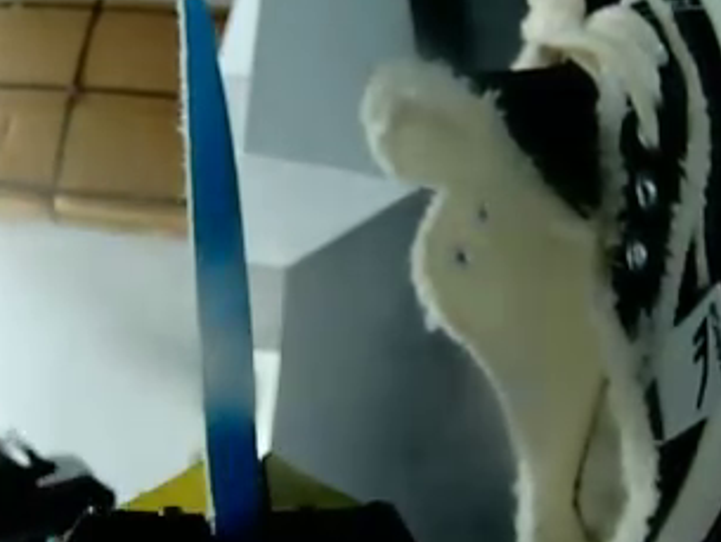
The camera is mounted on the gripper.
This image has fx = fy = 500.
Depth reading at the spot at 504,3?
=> Its depth is about 0.29 m.
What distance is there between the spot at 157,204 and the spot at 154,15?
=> Just about 0.68 m.
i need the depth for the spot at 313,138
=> 0.36 m.
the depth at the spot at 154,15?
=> I'd say 1.42 m.
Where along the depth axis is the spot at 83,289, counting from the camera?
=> About 1.34 m.
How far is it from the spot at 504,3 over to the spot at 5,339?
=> Straight line: 1.53 m.
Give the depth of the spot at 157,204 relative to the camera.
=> The depth is 1.34 m.
